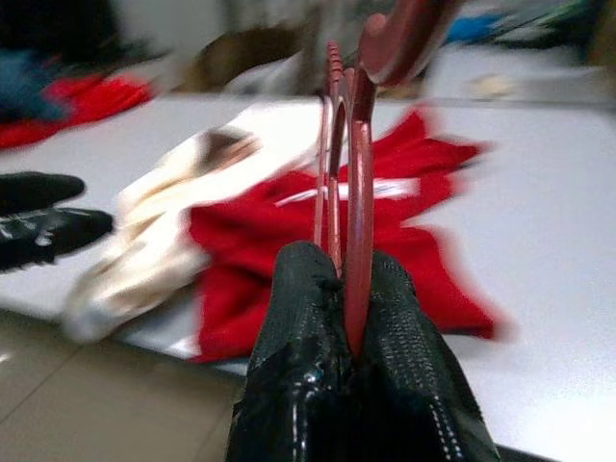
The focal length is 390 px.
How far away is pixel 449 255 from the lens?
0.348 meters

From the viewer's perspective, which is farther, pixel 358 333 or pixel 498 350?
pixel 498 350

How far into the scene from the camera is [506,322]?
0.924ft

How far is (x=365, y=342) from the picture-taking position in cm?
6.1

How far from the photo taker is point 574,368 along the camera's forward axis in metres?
0.250

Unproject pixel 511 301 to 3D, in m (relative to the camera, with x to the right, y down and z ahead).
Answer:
(0.156, 0.057, 0.300)

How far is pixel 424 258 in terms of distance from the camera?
1.047 ft

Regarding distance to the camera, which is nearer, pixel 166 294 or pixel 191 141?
pixel 166 294

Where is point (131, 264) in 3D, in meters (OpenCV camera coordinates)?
(-0.145, 0.029, 0.316)

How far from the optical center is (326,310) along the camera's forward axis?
0.063 m

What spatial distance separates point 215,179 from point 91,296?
193mm

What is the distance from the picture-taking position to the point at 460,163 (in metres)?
0.507

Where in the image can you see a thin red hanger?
(358, 192)

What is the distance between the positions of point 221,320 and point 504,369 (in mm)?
191

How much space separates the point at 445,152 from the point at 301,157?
0.191m

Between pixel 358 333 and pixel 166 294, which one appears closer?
pixel 358 333

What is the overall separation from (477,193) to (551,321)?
192 mm

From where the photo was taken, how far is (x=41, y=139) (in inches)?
30.52
